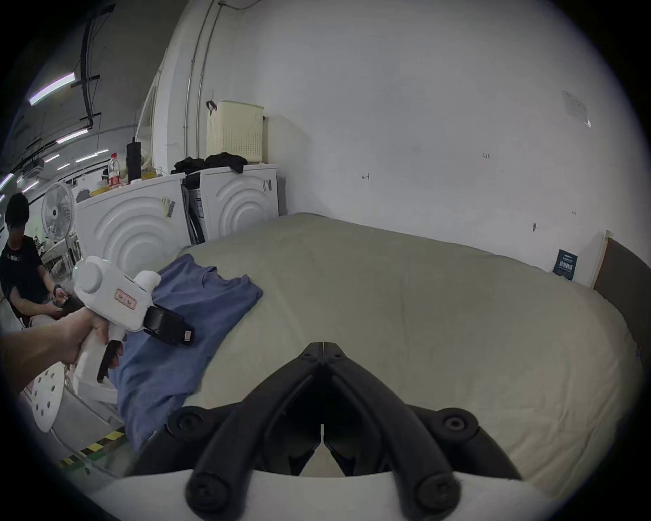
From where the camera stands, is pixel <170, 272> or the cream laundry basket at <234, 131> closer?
pixel <170, 272>
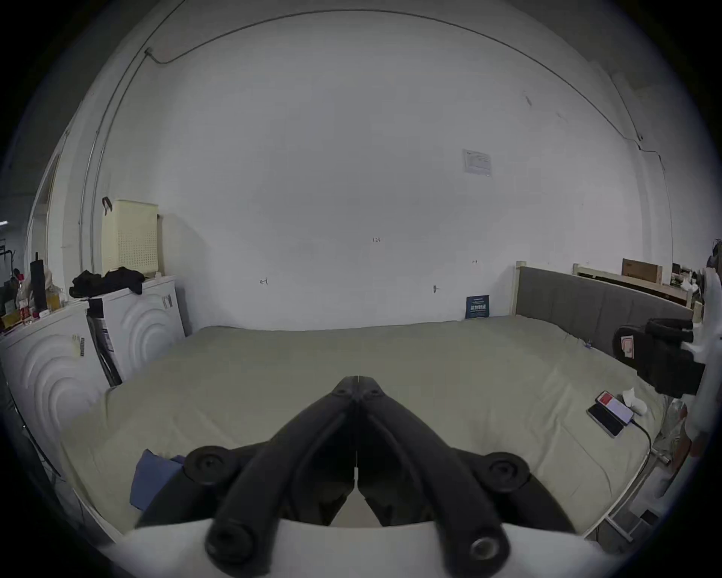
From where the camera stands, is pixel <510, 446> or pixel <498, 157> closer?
pixel <510, 446>
